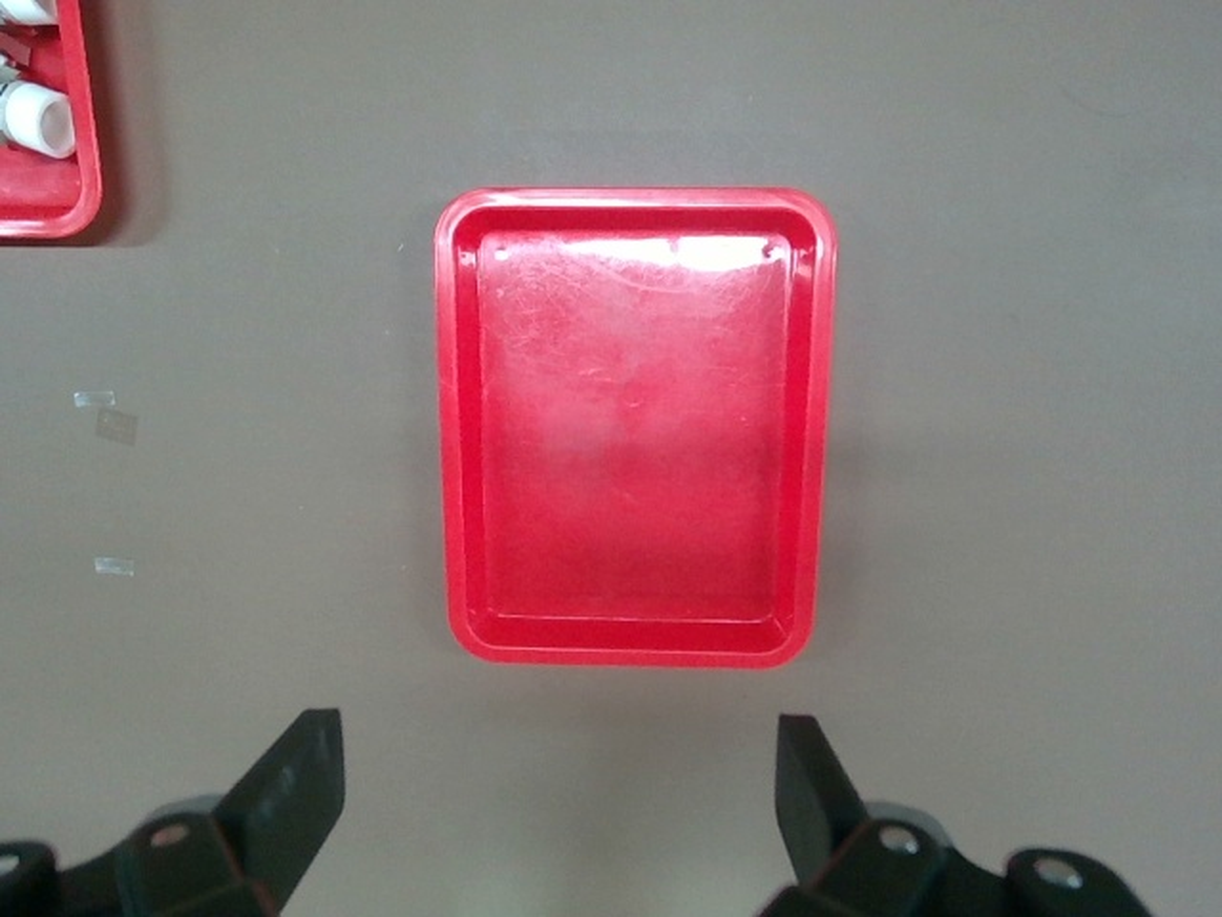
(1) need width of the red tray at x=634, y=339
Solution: 26 cm
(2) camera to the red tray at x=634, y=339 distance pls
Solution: 52 cm
